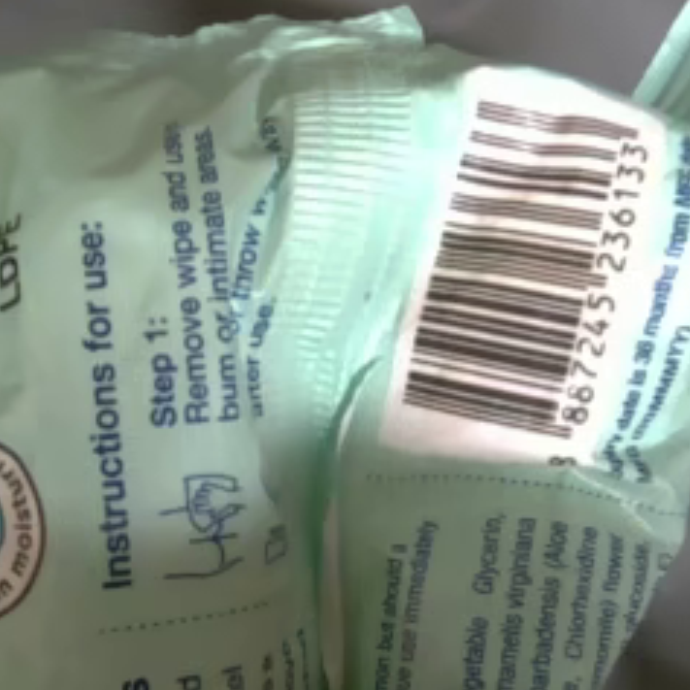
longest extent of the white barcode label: 3cm.
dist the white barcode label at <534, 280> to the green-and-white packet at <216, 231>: 2cm.
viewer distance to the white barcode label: 6cm.
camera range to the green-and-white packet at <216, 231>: 6cm.
